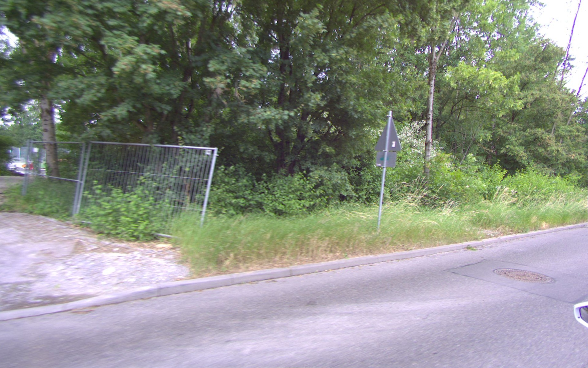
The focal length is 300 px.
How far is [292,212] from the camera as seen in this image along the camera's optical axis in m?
7.79

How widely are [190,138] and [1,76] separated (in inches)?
135

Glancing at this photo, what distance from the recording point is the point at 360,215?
7648mm

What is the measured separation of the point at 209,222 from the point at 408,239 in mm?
4473

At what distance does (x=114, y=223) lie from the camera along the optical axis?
6.32 m

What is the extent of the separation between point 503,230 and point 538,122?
63.7 ft

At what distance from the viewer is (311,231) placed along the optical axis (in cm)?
589

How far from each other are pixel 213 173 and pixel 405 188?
25.2 feet

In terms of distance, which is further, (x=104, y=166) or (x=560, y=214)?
(x=560, y=214)

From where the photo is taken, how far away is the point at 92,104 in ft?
23.0

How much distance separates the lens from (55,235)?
17.9 ft

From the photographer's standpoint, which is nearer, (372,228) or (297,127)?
(372,228)

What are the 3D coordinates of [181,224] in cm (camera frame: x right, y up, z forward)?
(-221, -71, 582)

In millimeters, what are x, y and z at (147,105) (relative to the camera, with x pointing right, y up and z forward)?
(-3322, 1725, 6743)

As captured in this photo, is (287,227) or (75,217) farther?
(75,217)

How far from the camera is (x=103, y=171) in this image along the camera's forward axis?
34.0 feet

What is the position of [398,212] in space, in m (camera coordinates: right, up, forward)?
(2.78, -0.70, 8.22)

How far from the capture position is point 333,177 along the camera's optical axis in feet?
27.3

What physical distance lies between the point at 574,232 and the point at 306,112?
385 inches

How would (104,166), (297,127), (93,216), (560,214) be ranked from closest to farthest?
1. (93,216)
2. (297,127)
3. (104,166)
4. (560,214)

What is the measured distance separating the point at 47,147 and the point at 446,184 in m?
13.8

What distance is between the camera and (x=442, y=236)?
25.3 feet

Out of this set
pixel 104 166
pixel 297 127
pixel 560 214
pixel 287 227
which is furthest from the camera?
pixel 560 214
